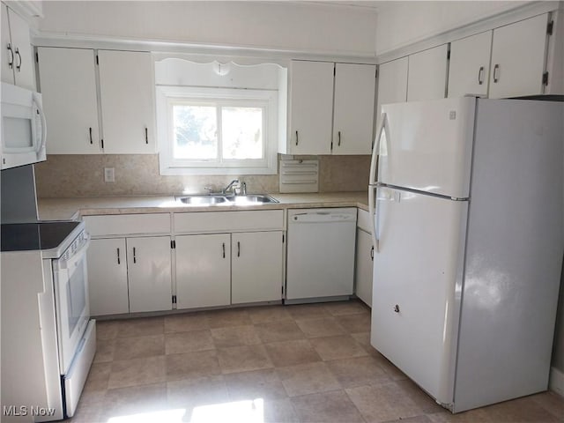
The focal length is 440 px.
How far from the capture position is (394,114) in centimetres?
244

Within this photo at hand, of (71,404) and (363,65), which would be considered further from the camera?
(363,65)

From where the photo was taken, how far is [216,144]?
12.8 ft

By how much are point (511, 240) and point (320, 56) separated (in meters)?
2.13

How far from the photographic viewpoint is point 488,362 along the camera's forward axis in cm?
229

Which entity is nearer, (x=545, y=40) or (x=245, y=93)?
(x=545, y=40)

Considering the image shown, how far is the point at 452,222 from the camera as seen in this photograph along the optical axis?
2.08m

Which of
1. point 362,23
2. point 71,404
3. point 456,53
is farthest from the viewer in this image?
point 362,23

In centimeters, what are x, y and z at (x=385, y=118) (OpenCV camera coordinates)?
(59, -53, 252)

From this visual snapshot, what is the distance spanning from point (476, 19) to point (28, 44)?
2494mm

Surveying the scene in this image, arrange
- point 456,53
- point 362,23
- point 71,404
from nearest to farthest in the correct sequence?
point 71,404
point 456,53
point 362,23

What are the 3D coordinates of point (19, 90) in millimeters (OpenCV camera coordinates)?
(-1263, -584, 2137)

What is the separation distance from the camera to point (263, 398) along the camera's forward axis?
238 cm

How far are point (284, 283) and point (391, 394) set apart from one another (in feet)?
4.46

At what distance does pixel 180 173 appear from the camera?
3814mm

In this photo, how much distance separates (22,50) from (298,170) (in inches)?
92.3

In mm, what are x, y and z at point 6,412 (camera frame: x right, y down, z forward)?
(-1273, 931, 2051)

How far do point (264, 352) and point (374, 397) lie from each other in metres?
0.78

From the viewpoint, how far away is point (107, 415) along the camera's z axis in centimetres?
221

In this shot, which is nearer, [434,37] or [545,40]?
[545,40]

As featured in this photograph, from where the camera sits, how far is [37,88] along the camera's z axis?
3.15 metres

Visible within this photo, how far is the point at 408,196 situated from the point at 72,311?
1.85 m

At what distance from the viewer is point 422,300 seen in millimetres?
2316
